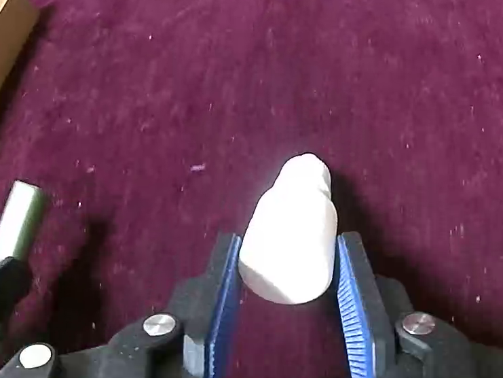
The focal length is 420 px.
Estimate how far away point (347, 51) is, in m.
0.19
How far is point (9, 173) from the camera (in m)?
0.21
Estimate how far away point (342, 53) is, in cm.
19.1
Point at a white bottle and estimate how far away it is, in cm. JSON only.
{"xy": [291, 235], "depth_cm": 10.8}
